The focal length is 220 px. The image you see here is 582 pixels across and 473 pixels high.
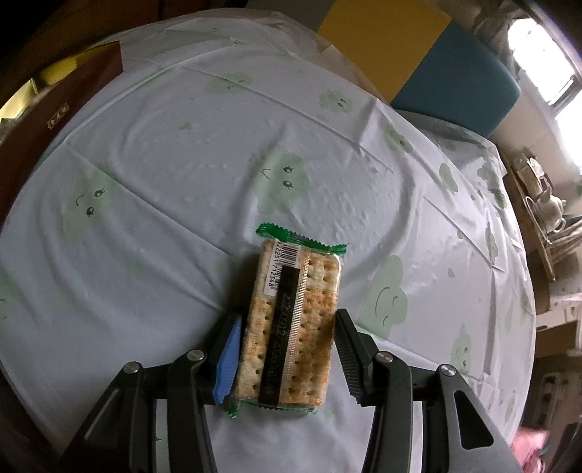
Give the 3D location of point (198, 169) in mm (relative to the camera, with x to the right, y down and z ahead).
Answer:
(-65, -61, 143)

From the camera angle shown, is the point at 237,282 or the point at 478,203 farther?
the point at 478,203

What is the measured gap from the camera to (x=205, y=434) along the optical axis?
1.85 inches

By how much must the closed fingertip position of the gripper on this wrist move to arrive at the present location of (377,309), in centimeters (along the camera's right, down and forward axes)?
(6.2, 0.3, 1.8)

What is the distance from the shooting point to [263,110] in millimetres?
184

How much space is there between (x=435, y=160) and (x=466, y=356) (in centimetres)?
26.4

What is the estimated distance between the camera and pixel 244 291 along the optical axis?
126mm

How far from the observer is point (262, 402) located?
0.284 ft

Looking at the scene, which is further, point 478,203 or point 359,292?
point 478,203

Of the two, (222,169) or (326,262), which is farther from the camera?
(222,169)

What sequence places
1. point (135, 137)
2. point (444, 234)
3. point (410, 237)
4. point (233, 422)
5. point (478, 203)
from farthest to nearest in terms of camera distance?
point (478, 203) → point (444, 234) → point (410, 237) → point (135, 137) → point (233, 422)

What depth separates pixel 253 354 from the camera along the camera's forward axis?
96 millimetres

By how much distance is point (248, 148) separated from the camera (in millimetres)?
162

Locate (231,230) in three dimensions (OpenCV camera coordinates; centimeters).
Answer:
(-3.5, -1.5, 13.6)

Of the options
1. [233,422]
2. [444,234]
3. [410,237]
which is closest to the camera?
[233,422]

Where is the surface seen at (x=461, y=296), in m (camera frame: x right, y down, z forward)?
(0.184, 0.045, 0.183)

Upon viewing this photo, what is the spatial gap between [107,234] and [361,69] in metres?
0.885

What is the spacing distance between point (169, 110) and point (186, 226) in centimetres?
12.9

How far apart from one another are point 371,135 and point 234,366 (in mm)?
261

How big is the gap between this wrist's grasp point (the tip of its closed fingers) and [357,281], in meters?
0.054

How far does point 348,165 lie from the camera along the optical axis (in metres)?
0.189

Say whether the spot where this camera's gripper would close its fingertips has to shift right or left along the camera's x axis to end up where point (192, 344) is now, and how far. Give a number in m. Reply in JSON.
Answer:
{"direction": "left", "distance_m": 0.053}

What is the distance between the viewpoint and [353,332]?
94 mm

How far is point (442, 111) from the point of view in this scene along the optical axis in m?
0.535

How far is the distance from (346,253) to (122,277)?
0.149m

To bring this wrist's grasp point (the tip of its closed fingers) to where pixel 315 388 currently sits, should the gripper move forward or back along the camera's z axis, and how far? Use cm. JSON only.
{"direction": "back", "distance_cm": 3.7}

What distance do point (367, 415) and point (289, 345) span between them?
3.45 inches
